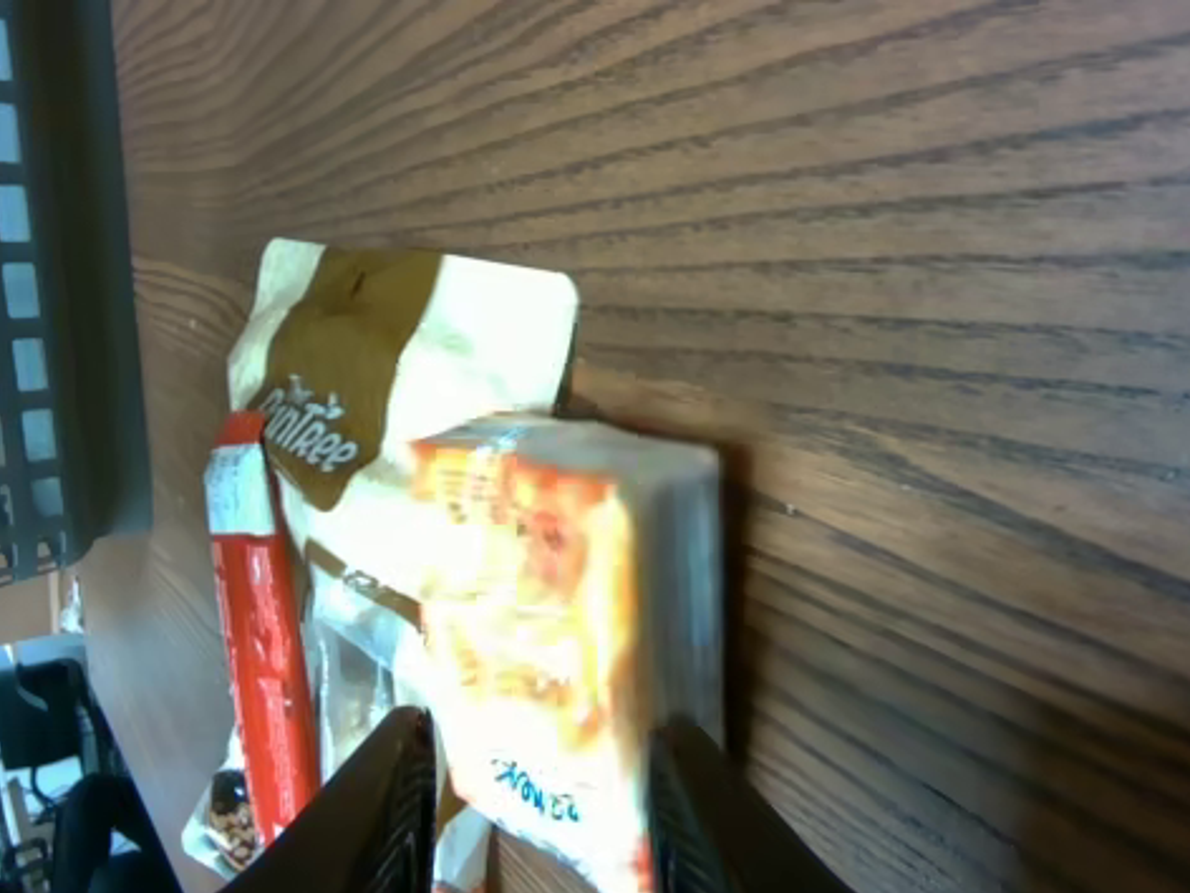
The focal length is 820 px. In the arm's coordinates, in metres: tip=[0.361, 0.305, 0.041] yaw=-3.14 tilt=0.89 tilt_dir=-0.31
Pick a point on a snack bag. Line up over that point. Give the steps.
Snack bag: at (571, 528)
Spot straight below the gripper: (795, 640)
Gap right in the image: about -0.017 m
Gap up in the image: about 0.020 m
Image right, in the arm's axes = (cos(yaw), sin(yaw)) = (cos(-3.14), sin(-3.14)) = (-1.000, -0.002)
Image up, in the arm's axes = (-sin(yaw), cos(yaw)) = (0.002, -1.000)
Move = gap right * image right + gap up * image up = -0.017 * (-1.000, -0.002) + 0.020 * (0.002, -1.000) = (0.017, -0.020) m
Goal = tip + move = (0.361, 0.305) + (0.017, -0.020) = (0.378, 0.285) m
Distance to move = sqrt(0.017^2 + (-0.020)^2) = 0.026 m
Already lined up (within 0.02 m)? 0.026 >= 0.02, so no
